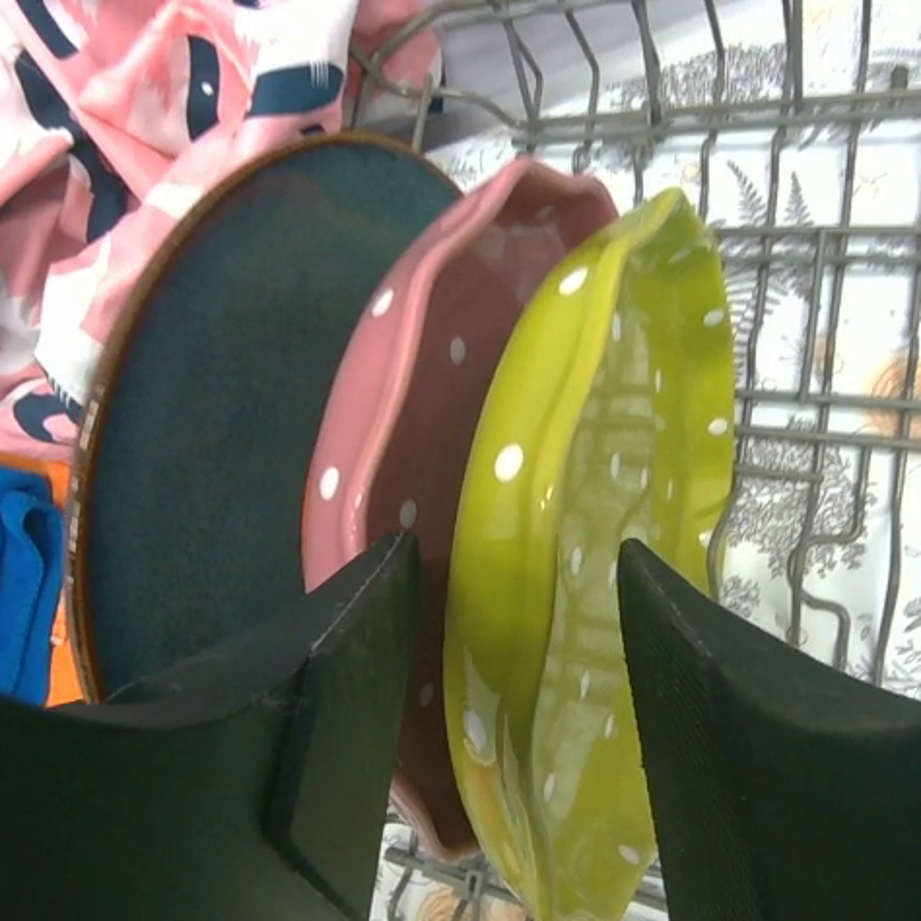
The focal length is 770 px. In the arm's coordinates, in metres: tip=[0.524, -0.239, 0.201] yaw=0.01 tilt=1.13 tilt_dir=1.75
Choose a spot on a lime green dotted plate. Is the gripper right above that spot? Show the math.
Lime green dotted plate: at (537, 562)
Spot straight below the gripper: (512, 553)
Offset right in the image ≈ 0.010 m
Offset up in the image ≈ -0.003 m
Image right, in the arm's axes = (cos(yaw), sin(yaw)) = (cos(0.01), sin(0.01)) = (1.000, 0.010)
Image up, in the arm's axes = (-sin(yaw), cos(yaw)) = (-0.010, 1.000)
Move = offset right × image right + offset up × image up = 0.010 × (1.000, 0.010) + (-0.003) × (-0.010, 1.000) = (0.010, -0.003) m
New position = tip + move = (0.524, -0.239) + (0.010, -0.003) = (0.534, -0.242) m
Distance to move = √(0.010² + (-0.003)²) = 0.010 m
Lined up (within 0.02 m)? 0.010 < 0.02, so yes
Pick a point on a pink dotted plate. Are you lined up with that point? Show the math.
Pink dotted plate: at (432, 333)
Spot straight below the gripper: (512, 553)
Offset right in the image ≈ -0.014 m
Offset up in the image ≈ 0.044 m
Image right, in the arm's axes = (cos(yaw), sin(yaw)) = (cos(0.01), sin(0.01)) = (1.000, 0.010)
Image up, in the arm's axes = (-sin(yaw), cos(yaw)) = (-0.010, 1.000)
Move = offset right × image right + offset up × image up = -0.014 × (1.000, 0.010) + 0.044 × (-0.010, 1.000) = (-0.014, 0.044) m
New position = tip + move = (0.524, -0.239) + (-0.014, 0.044) = (0.510, -0.195) m
Distance to move = √((-0.014)² + 0.044²) = 0.046 m
Lined up (within 0.02 m)? 0.046 ≥ 0.02, so no
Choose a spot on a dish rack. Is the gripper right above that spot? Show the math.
Dish rack: at (774, 251)
Spot straight below the gripper: (512, 553)
Offset right in the image ≈ 0.052 m
Offset up in the image ≈ 0.139 m
Image right, in the arm's axes = (cos(yaw), sin(yaw)) = (cos(0.01), sin(0.01)) = (1.000, 0.010)
Image up, in the arm's axes = (-sin(yaw), cos(yaw)) = (-0.010, 1.000)
Move = offset right × image right + offset up × image up = 0.052 × (1.000, 0.010) + 0.139 × (-0.010, 1.000) = (0.051, 0.140) m
New position = tip + move = (0.524, -0.239) + (0.051, 0.140) = (0.575, -0.099) m
Distance to move = √(0.051² + 0.140²) = 0.149 m
Lined up (within 0.02 m)? 0.149 ≥ 0.02, so no
